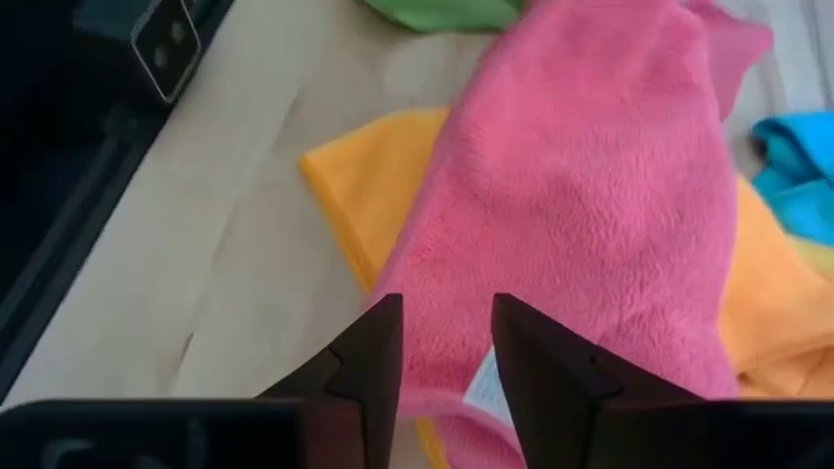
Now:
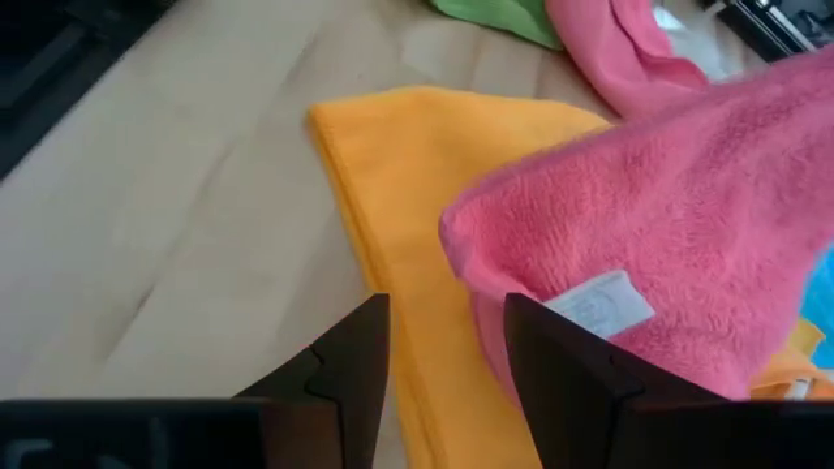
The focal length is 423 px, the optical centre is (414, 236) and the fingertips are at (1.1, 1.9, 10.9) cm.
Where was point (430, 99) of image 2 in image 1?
[406, 123]
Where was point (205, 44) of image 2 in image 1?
[210, 123]
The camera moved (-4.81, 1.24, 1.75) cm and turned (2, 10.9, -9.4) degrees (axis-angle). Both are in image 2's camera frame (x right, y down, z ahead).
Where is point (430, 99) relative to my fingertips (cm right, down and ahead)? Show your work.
Match in image 1: (406, 123)
Lens distortion: small
With the camera's turn undone = (406, 123) rotated by (-2, -10.9, 9.4) degrees = (343, 130)
Shift in x = 343 − 430 = -87 px
Pixels from centre = 343 − 414 = -71 px
Depth = (focal length × move right − pixels from centre × move ahead) / shift = (423 × (-4.81) − (-71) × 1.75) / (-87) = (-2034.63 − (-124.25)) / (-87) = -1910.38 / (-87) = 22.0 cm
Right of the camera = (x − centre x) × depth / focal length = (430 − 414) × 22.0 / 423 = 0.8 cm
Down from the camera = (y − centre y) × depth / focal length = (99 − 236) × 22.0 / 423 = -7.1 cm
Offset = (right, down, depth) − fingertips = (0.8, -7.1, 22.0) − (1.1, 1.9, 10.9) = (-0.3, -9.0, 11.1) cm
Would closing now pinch that exact spot? no
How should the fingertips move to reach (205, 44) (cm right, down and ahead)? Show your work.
Match in image 1: (210, 123)
Lens distortion: small
With the camera's turn undone = (210, 123) rotated by (-2, -10.9, 9.4) degrees = (126, 85)
Shift in x = 126 − 205 = -79 px
Pixels from centre = 126 − 414 = -288 px
Depth = (focal length × move right − pixels from centre × move ahead) / shift = (423 × (-4.81) − (-288) × 1.75) / (-79) = (-2034.63 − (-504)) / (-79) = -1530.63 / (-79) = 19.4 cm
Right of the camera = (x − centre x) × depth / focal length = (205 − 414) × 19.4 / 423 = -9.6 cm
Down from the camera = (y − centre y) × depth / focal length = (44 − 236) × 19.4 / 423 = -8.8 cm
Offset = (right, down, depth) − fingertips = (-9.6, -8.8, 19.4) − (1.1, 1.9, 10.9) = (-10.7, -10.7, 8.5) cm
Would closing now pinch that exact spot? no
